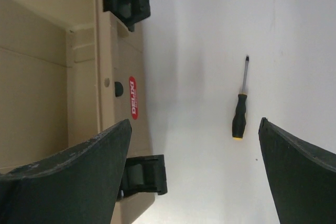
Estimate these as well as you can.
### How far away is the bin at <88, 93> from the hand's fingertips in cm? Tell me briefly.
42.9 centimetres from the fingertips.

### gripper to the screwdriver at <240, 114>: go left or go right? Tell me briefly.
Right, that's it.

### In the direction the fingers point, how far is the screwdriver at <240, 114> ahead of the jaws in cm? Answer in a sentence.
That'd be 15.0 centimetres.

